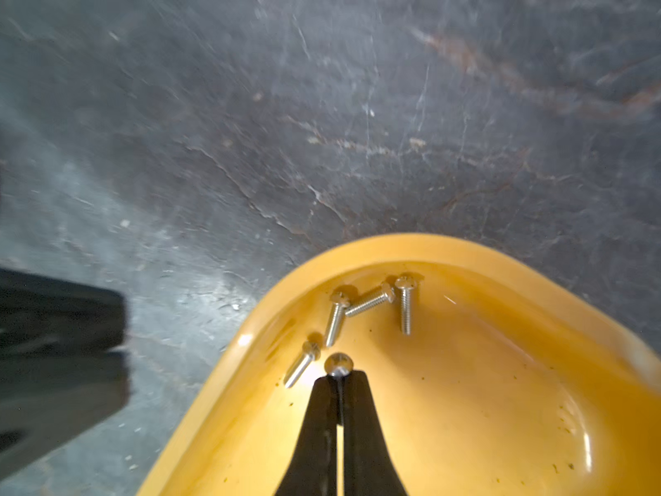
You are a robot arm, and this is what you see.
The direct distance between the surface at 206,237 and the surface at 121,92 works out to 8.0 centimetres.
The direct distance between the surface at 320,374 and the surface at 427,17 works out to 15.8 centimetres.
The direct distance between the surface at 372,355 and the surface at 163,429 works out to 11.7 centimetres.
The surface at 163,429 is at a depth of 15.1 centimetres.
